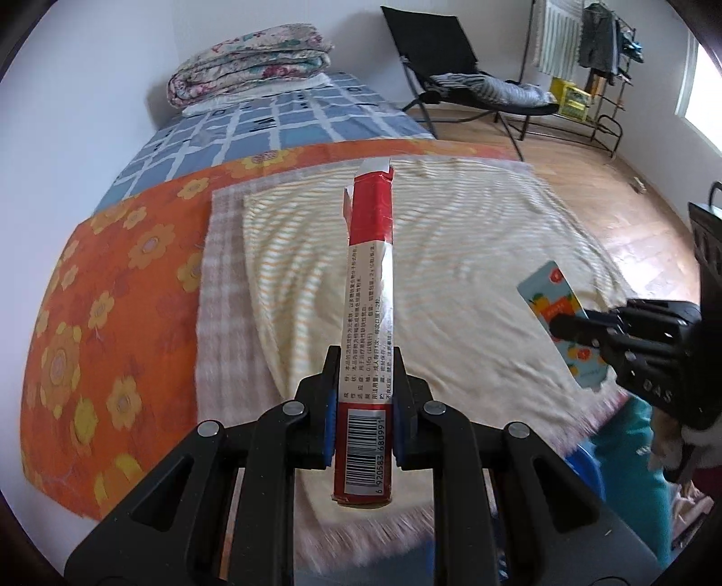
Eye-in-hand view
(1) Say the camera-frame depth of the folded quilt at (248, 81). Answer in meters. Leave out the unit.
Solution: 0.883
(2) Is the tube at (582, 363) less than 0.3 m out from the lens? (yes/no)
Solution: yes
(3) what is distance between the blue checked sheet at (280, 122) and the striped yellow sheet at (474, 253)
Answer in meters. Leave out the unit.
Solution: 0.700
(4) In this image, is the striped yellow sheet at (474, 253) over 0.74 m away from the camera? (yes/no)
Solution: no
